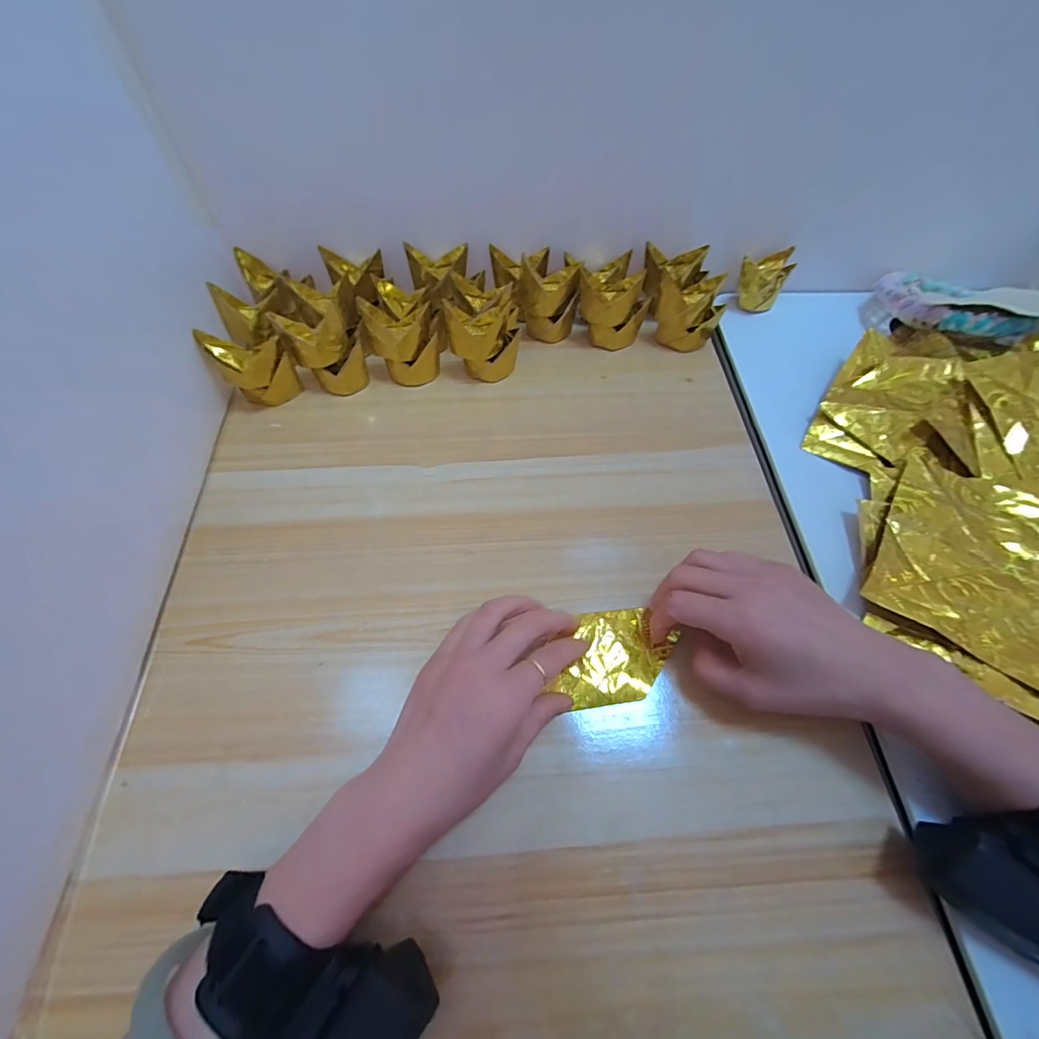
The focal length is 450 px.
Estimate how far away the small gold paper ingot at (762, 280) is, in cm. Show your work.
Opposite edges: (793, 245), (741, 310)
Actual size ≈ 8.2 cm
Size in the image = √((793 − 741)² + (310 − 245)²) = 83 px
Distance from the camera = focal length × actual size ÷ size in the image = 450 × 8.2 ÷ 83 = 44.5 cm
